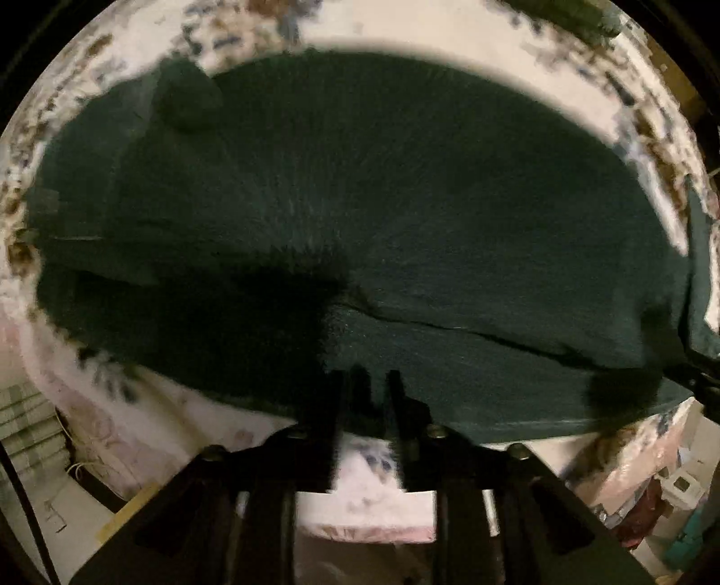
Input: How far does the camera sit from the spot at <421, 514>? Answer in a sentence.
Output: Looking through the camera, the spot at <421, 514> is about 5.5 in away.
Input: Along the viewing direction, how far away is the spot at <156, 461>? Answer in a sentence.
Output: The camera is separated from the spot at <156, 461> by 5.2 in.
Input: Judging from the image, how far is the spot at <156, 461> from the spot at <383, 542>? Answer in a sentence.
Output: A straight line from the spot at <156, 461> to the spot at <383, 542> would be 6.7 in long.
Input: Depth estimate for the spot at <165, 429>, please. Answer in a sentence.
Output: Along the camera's viewing axis, the spot at <165, 429> is 5.2 in out.
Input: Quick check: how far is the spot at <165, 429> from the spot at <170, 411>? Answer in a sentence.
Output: In the real scene, the spot at <165, 429> and the spot at <170, 411> are separated by 0.6 in, point to point.
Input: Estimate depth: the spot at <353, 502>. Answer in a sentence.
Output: In camera coordinates, the spot at <353, 502> has a depth of 5.5 in.
